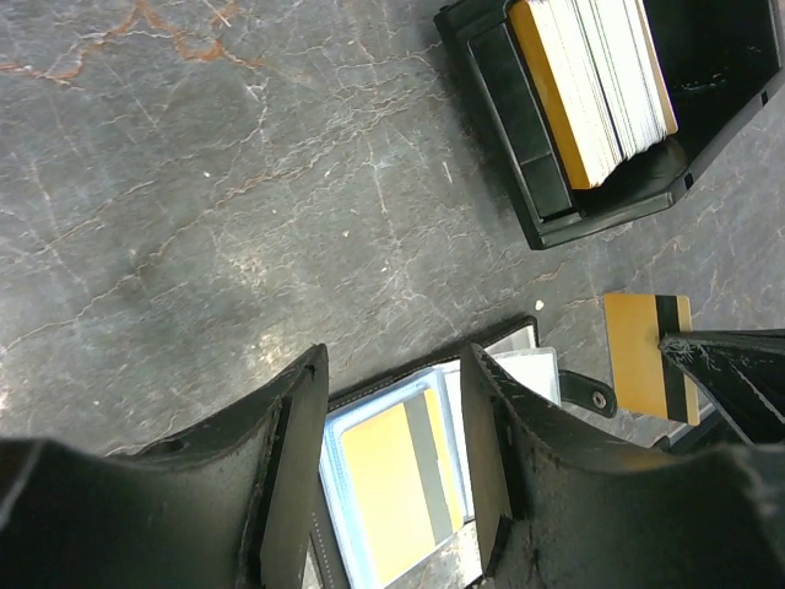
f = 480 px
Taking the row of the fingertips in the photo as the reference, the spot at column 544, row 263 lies above it.
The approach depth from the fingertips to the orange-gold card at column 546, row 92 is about 0.122 metres.
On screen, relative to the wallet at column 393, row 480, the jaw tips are higher.
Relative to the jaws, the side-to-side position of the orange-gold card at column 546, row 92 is 0.067 metres to the right.
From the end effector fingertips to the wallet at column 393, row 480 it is 0.108 metres.
